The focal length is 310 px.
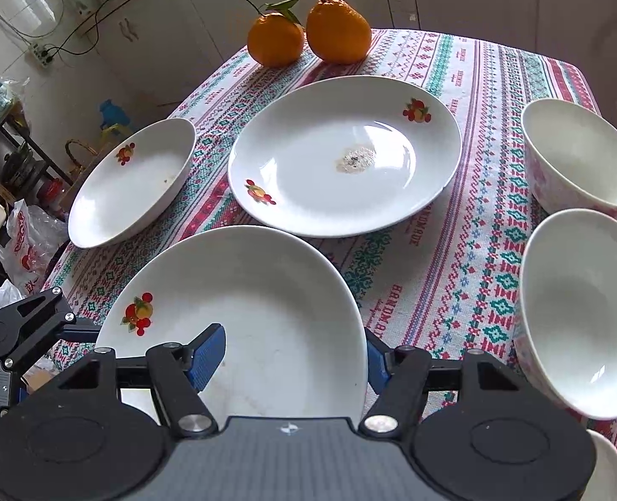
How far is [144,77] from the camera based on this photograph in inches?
54.26

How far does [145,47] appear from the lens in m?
1.17

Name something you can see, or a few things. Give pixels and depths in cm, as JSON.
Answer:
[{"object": "white fruit-print plate", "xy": [257, 307], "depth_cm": 16.7}]

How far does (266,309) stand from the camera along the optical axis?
165mm

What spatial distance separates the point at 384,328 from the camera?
0.576ft

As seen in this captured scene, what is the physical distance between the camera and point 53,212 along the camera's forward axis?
1.14 meters

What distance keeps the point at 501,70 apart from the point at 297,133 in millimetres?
268

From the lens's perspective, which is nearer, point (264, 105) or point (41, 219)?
point (264, 105)

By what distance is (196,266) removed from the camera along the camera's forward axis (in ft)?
0.58

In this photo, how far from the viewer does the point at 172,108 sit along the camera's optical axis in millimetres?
1562

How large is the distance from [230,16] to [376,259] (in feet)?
4.00

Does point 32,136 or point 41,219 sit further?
point 32,136

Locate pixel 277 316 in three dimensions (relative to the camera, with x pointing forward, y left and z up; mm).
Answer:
(162, 16, -34)

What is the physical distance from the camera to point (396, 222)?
17.5cm

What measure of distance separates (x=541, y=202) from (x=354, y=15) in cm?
28.7

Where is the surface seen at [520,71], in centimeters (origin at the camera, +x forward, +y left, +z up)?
(27.6, -26.6, 22.2)

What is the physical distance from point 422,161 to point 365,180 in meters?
0.05

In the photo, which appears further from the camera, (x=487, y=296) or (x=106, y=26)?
(x=106, y=26)
